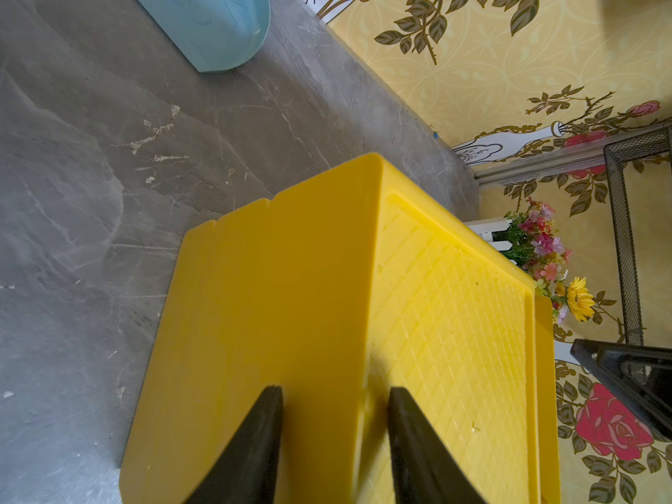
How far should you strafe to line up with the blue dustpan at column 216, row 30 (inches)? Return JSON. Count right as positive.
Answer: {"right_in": -4.5}
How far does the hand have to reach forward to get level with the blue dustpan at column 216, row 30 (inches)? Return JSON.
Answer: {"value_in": 11.2}
